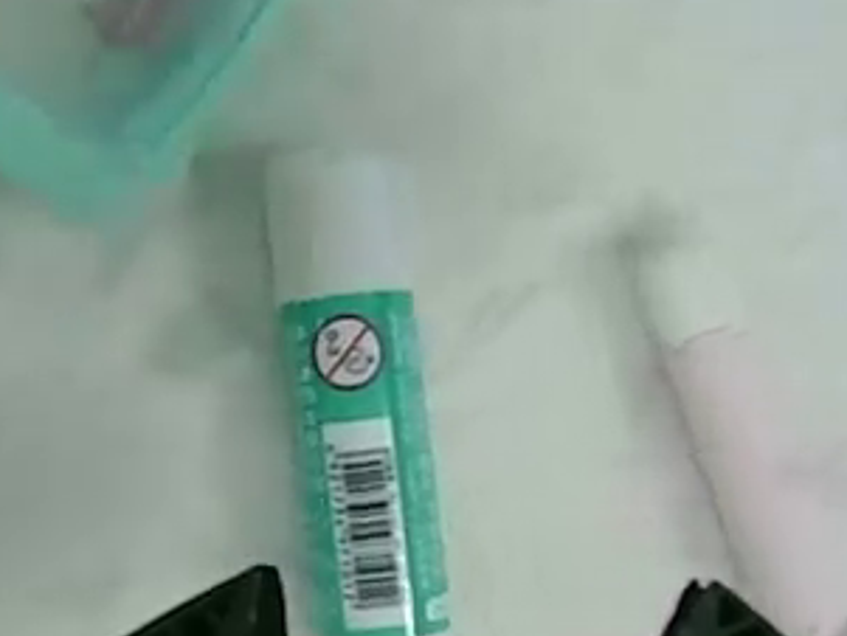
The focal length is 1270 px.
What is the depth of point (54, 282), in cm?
19.6
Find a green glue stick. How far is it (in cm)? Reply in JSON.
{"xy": [353, 350], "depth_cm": 18.3}
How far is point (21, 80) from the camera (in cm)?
19.4
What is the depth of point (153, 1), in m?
0.196
